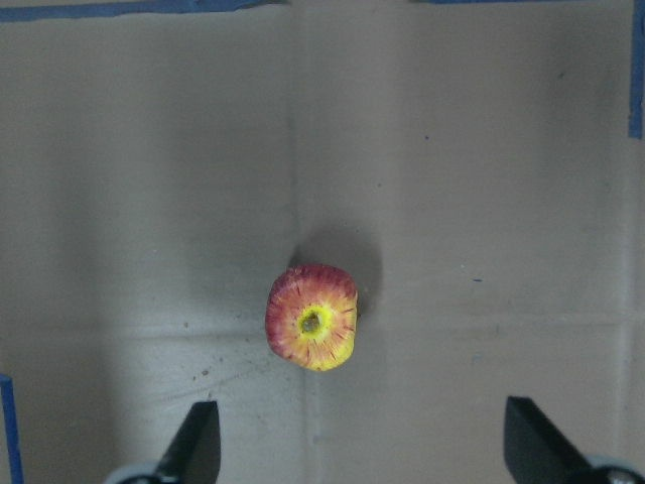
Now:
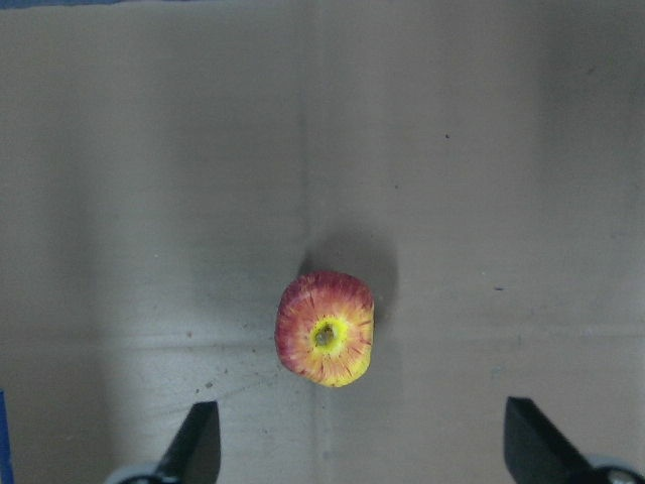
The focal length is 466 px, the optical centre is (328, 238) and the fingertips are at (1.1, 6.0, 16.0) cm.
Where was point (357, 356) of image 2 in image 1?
[340, 341]
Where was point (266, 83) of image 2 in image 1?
[257, 89]
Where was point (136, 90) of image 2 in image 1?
[135, 95]
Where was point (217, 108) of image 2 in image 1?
[211, 112]
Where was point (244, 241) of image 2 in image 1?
[237, 237]
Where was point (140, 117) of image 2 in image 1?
[139, 121]
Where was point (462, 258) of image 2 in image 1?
[441, 252]
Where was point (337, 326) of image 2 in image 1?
[322, 313]
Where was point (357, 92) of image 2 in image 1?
[342, 97]
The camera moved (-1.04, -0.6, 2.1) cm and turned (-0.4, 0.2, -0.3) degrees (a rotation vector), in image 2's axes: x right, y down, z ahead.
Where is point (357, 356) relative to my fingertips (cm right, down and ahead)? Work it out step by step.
Match in image 1: (340, 341)
Lens distortion: small
Corrected for the turn = (340, 341) rotated by (0.4, -0.2, 0.3) degrees = (338, 338)
Parallax in x = 338 - 357 = -19 px
Pixels from centre = 338 - 328 = 10 px
Depth = (focal length · move right - pixels from centre · move ahead) / parallax = (466 · (-1.04) - 10 · 2.1) / (-19) = (-484.64 - 21) / (-19) = -505.64 / (-19) = 26.6 cm
Right of the camera = (x - centre x) · depth / focal length = (357 - 328) · 26.6 / 466 = 1.7 cm
Down from the camera = (y - centre y) · depth / focal length = (356 - 238) · 26.6 / 466 = 6.7 cm
Offset = (right, down, depth) - fingertips = (1.7, 6.7, 26.6) - (1.1, 6.0, 16.0) = (0.6, 0.7, 10.6) cm
Between the fingers? no
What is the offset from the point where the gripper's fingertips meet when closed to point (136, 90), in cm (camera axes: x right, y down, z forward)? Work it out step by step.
Match in image 1: (135, 95)
Lens distortion: small
Corrected for the turn = (135, 95) rotated by (0.4, -0.2, 0.3) degrees = (133, 90)
Parallax in x = 133 - 136 = -3 px, too small to triangulate
Depth ≈ 31.2 cm
Right of the camera = (x - centre x) · depth / focal length = (136 - 328) · 31.2 / 466 = -12.9 cm
Down from the camera = (y - centre y) · depth / focal length = (90 - 238) · 31.2 / 466 = -9.9 cm
Offset = (right, down, depth) - fingertips = (-12.9, -9.9, 31.2) - (1.1, 6.0, 16.0) = (-14.0, -15.9, 15.2) cm
Between the fingers? no
